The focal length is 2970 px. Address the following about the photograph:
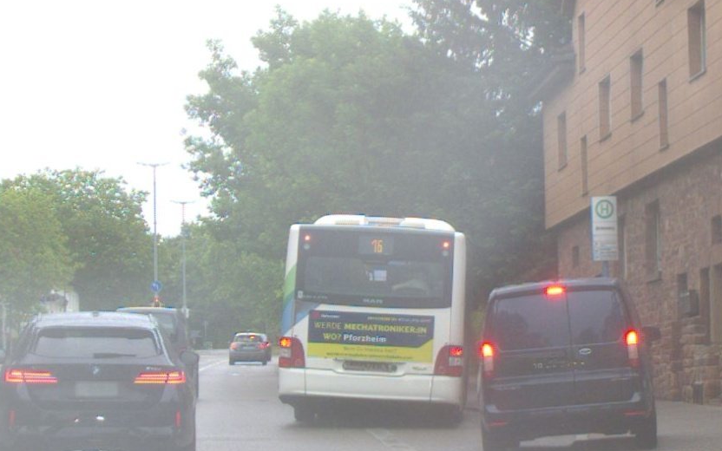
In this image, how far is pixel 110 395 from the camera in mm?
26431

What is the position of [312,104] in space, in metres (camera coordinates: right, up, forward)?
(-1.14, 2.86, 70.84)

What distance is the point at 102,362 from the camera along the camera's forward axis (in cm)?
2652

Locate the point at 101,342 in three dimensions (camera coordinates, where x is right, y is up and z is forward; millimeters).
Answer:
(-2332, -1042, 26616)

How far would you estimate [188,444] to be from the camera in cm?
2657

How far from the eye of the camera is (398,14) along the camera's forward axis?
7050 centimetres

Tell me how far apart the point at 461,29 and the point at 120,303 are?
40948 millimetres

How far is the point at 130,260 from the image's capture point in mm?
26656

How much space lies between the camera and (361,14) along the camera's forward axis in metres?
70.4

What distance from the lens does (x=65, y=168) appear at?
26611 mm

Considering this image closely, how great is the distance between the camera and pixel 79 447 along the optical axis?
2657cm

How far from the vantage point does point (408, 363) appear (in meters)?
40.2

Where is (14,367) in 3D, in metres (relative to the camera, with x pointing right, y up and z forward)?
(-3.10, -1.26, 26.49)
